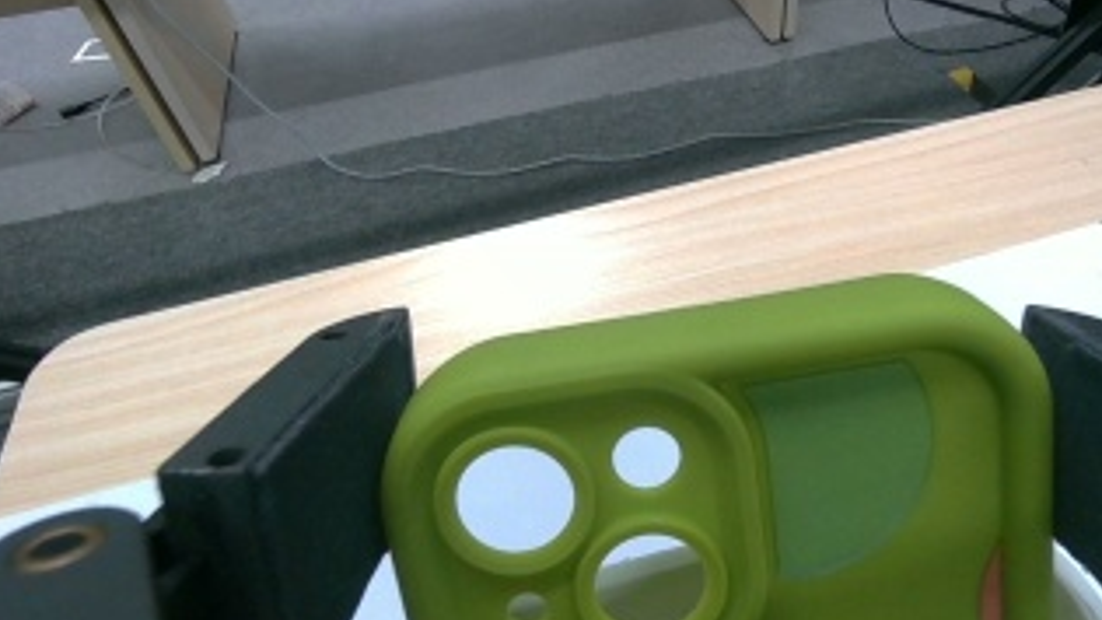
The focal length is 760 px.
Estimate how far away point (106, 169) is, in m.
1.469
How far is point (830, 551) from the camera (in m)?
0.084
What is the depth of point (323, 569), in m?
0.073
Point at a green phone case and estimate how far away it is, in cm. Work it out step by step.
Location: (837, 499)
Edges: (383, 495), (1047, 495)
Span in pixels = 1047 - 383 = 664 px
Real span ~ 7.3 cm
Depth = focal length * real span / span in pixels = 760 * 7.3 / 664 = 8.4 cm
